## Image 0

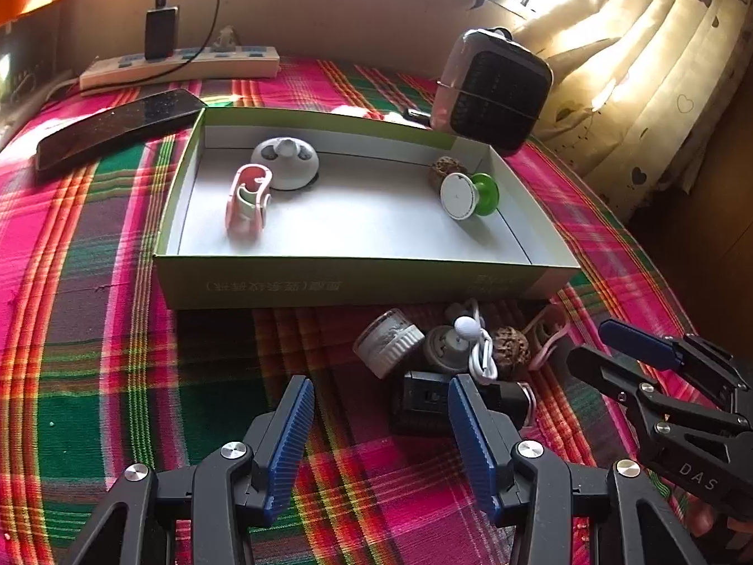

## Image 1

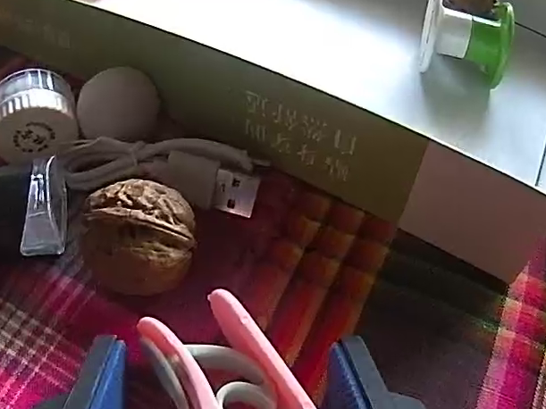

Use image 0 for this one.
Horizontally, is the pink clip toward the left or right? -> left
